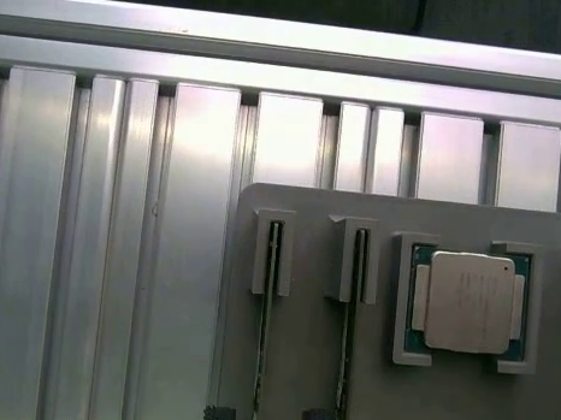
**how far away is the grey moulded parts tray near (491, 414) from the camera in this shot
Options: 12.6 centimeters | 21.7 centimeters**
21.7 centimeters

**Compute the depth of the square silver processor chip near (470, 284) in camera coordinates.
Options: 43.5 centimeters | 20.6 centimeters**
20.6 centimeters

**The square silver processor chip near (470, 284): how wide?
Options: 3.8 centimeters | 2.2 centimeters**
3.8 centimeters

